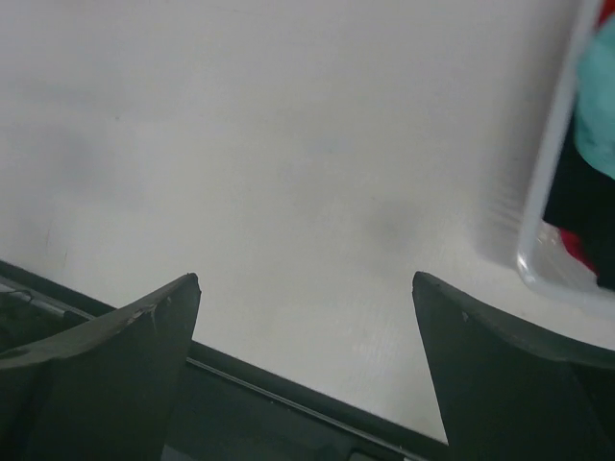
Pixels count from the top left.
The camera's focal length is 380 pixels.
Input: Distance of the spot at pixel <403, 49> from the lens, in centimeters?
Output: Roughly 42.6 centimetres.
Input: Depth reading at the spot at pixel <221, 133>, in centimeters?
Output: Roughly 48.9 centimetres.
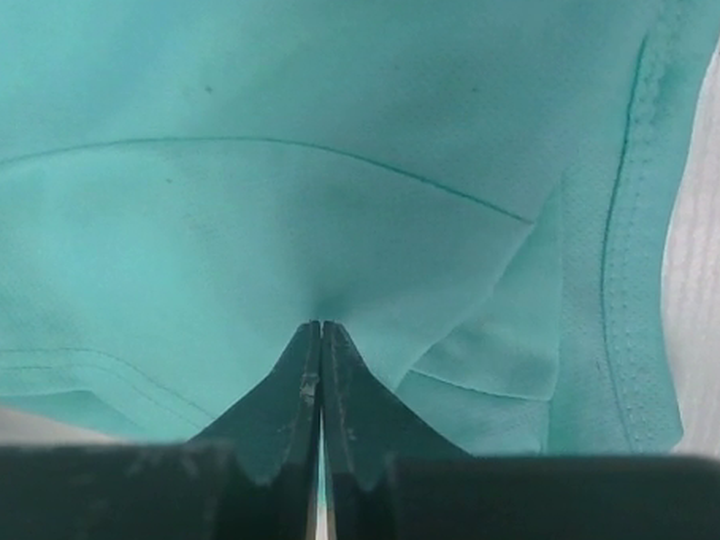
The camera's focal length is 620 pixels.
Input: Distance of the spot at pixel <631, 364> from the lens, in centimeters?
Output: Roughly 16.4 centimetres.
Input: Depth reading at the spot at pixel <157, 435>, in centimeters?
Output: Roughly 22.2 centimetres.
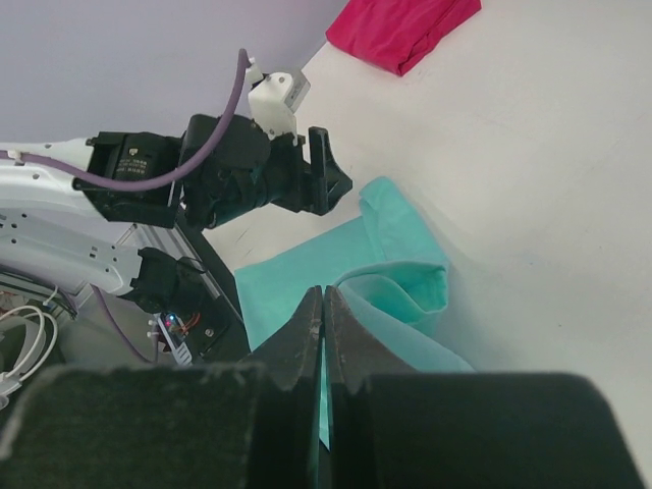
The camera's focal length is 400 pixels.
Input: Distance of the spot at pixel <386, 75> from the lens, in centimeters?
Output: Roughly 71.3 centimetres.
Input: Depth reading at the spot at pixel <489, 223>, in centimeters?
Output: Roughly 51.6 centimetres.
